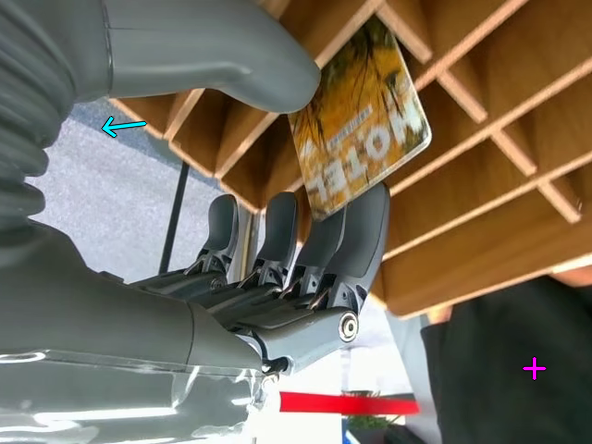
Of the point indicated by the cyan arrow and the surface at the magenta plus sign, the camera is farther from the point indicated by the cyan arrow.
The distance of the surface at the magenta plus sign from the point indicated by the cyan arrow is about 52.5 in.
